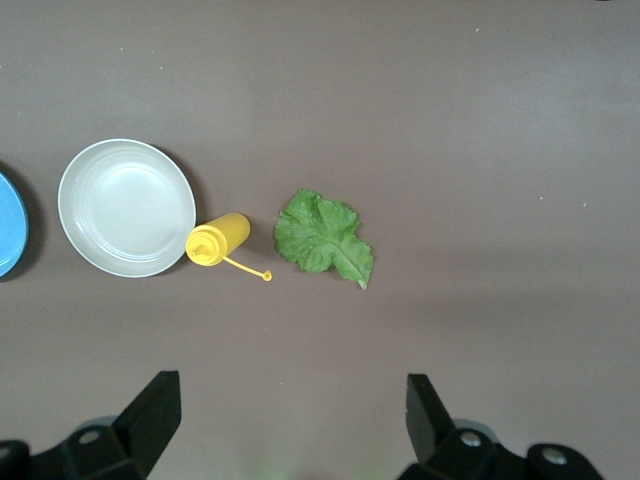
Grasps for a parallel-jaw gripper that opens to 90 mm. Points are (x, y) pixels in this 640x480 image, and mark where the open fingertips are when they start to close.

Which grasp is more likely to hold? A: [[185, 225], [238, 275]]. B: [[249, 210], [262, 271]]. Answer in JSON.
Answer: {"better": "A", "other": "off_balance"}

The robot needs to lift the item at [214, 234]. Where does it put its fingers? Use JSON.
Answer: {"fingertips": [[201, 211], [218, 272]]}

